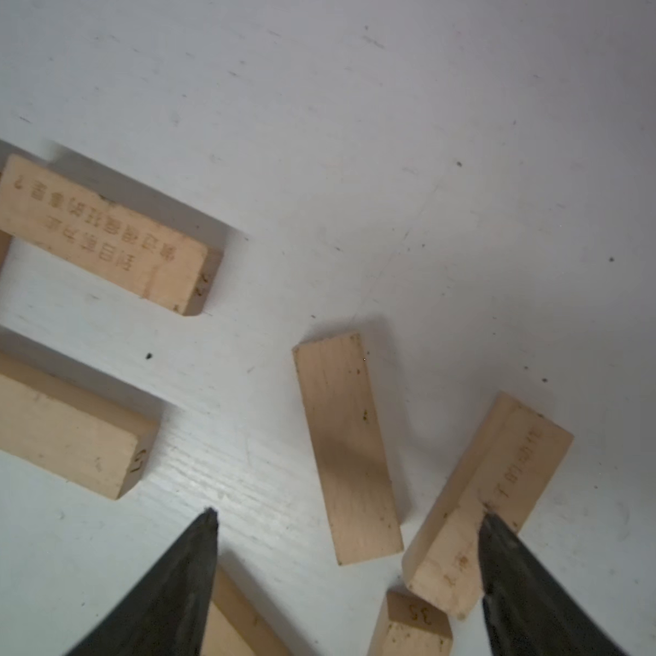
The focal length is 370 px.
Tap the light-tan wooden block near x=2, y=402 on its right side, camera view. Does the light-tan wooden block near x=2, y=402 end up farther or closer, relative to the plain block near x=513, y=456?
farther
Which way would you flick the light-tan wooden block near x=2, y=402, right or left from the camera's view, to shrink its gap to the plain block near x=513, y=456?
right
